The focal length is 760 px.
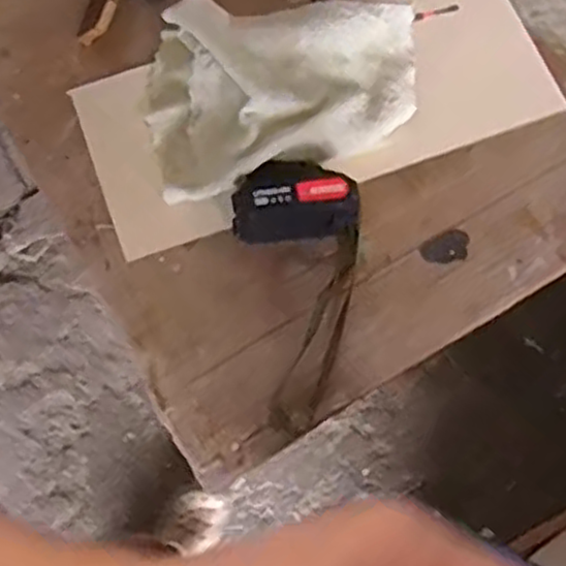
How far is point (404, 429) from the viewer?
140.4cm

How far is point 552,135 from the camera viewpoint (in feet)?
2.396

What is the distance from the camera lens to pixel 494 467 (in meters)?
1.452

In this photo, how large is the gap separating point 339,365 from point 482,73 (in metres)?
0.320

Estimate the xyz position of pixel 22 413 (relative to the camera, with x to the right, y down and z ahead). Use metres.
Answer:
(-0.479, 0.239, 1.384)

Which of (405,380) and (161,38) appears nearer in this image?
(161,38)

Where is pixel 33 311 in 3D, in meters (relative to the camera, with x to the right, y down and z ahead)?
(-0.474, 0.054, 1.422)

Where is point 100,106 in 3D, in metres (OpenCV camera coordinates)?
(-0.179, -0.172, 0.721)

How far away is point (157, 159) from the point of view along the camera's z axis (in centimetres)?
70.9

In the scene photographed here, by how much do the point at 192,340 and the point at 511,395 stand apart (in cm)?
95.0

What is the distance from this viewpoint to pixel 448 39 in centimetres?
73.6

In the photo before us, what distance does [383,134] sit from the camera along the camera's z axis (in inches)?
27.67

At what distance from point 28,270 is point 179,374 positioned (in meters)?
0.915

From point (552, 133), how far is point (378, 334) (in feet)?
0.866

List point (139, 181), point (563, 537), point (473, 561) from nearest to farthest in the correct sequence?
1. point (473, 561)
2. point (139, 181)
3. point (563, 537)

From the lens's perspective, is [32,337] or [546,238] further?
[32,337]

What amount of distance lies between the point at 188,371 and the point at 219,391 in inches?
1.25

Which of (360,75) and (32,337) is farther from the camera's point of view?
(32,337)

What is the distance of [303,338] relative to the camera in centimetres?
65.6

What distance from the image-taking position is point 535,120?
734 millimetres

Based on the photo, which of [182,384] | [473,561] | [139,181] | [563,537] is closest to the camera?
[473,561]

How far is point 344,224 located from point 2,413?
0.962 m

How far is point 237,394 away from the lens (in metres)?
0.651
